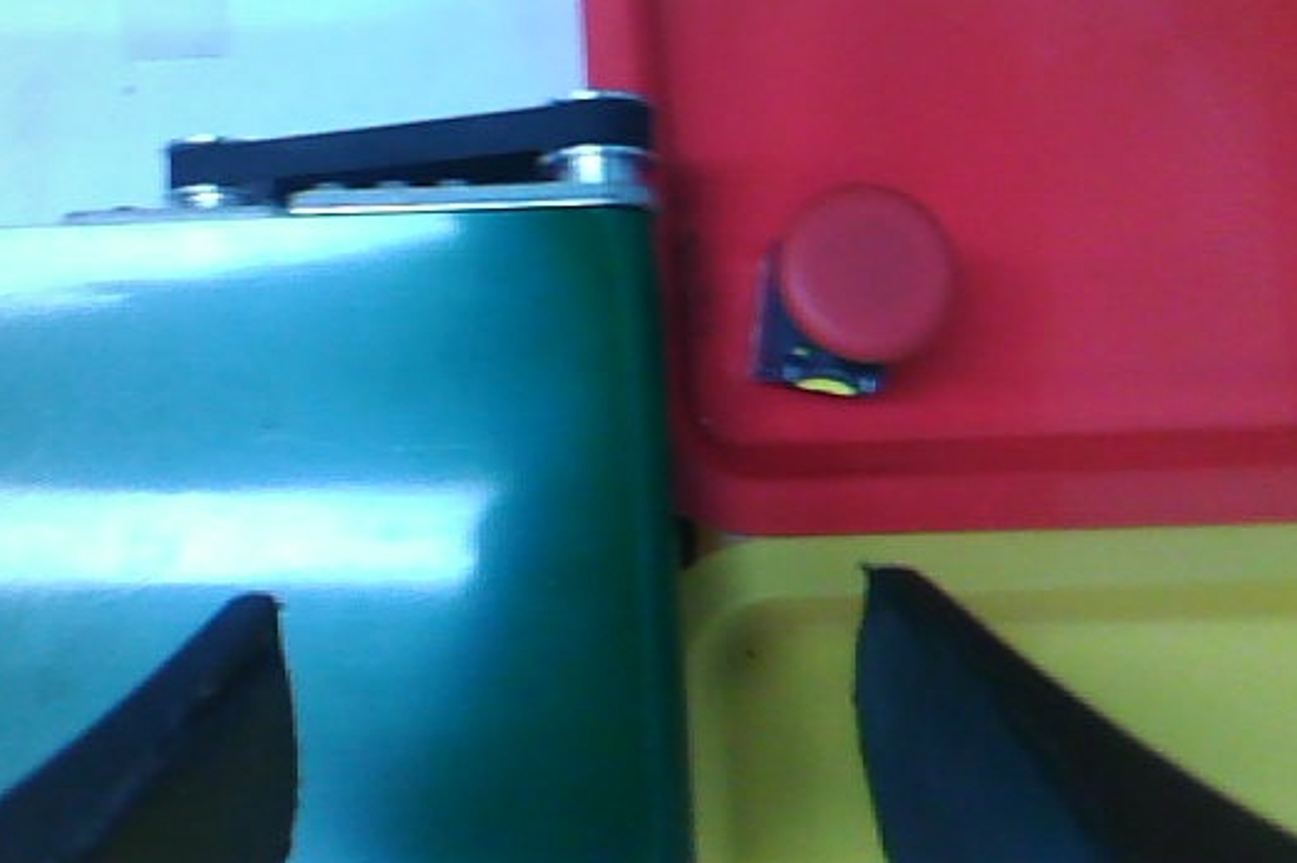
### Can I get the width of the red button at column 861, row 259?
Around 38 millimeters.

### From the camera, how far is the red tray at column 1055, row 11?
Around 352 millimeters.

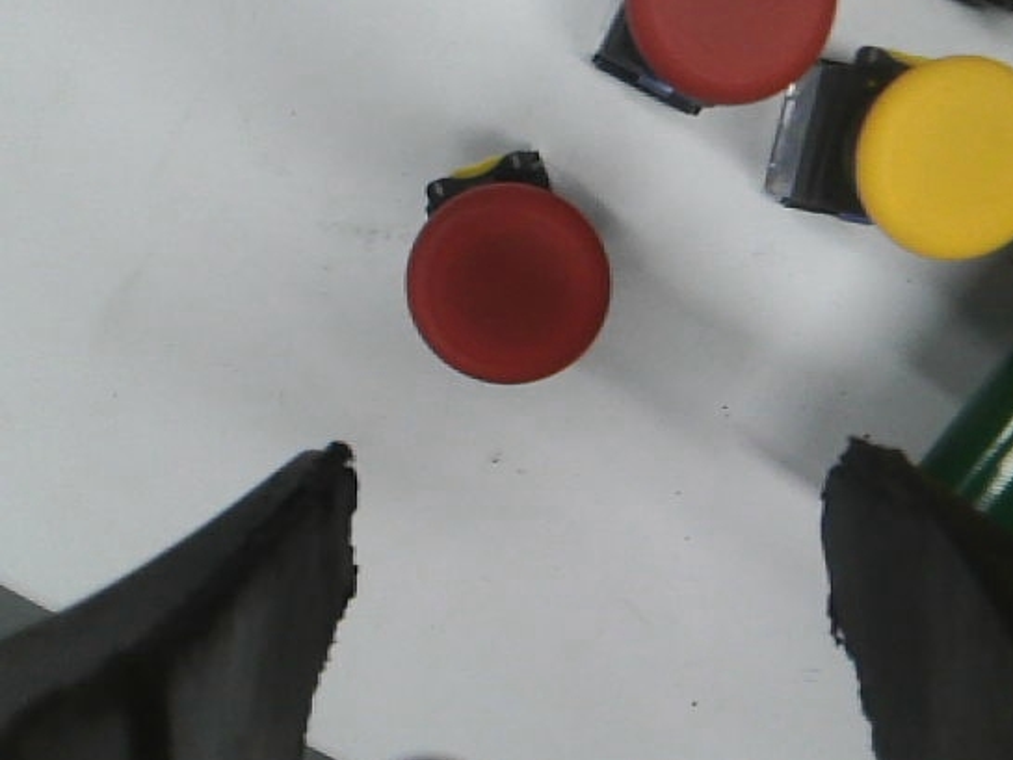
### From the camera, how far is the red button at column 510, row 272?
Around 170 millimeters.

